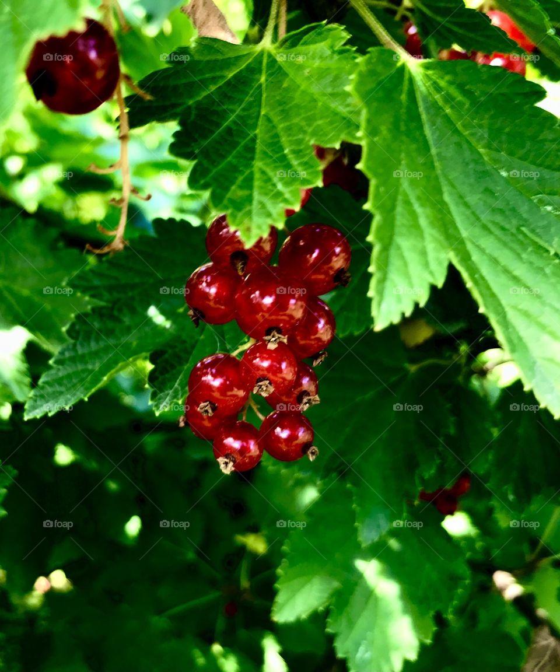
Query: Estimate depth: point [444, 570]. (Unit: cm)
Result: The camera is 17.6 centimeters from point [444, 570].
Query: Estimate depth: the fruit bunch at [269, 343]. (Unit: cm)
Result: The camera is 12.8 centimeters from the fruit bunch at [269, 343].
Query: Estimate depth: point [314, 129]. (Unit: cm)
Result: The camera is 11.5 centimeters from point [314, 129].
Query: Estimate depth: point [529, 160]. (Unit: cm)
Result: The camera is 12.2 centimeters from point [529, 160].
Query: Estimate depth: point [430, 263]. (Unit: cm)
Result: The camera is 11.1 centimeters from point [430, 263].
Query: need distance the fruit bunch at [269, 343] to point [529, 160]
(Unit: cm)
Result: Roughly 4.2 centimeters in a straight line.
